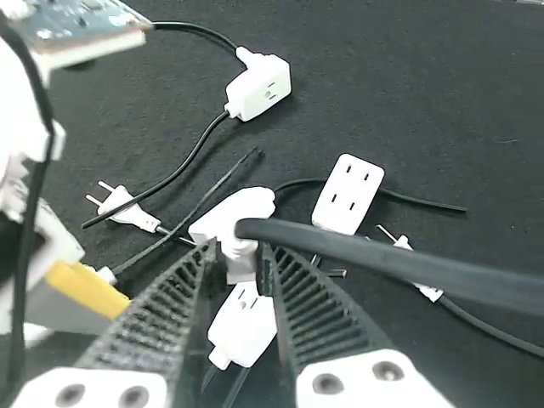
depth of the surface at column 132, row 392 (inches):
2.9
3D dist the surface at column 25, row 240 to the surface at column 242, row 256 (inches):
2.7
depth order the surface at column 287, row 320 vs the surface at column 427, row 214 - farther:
surface at column 427, row 214
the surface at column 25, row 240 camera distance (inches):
4.8
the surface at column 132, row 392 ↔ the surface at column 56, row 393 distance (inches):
0.5
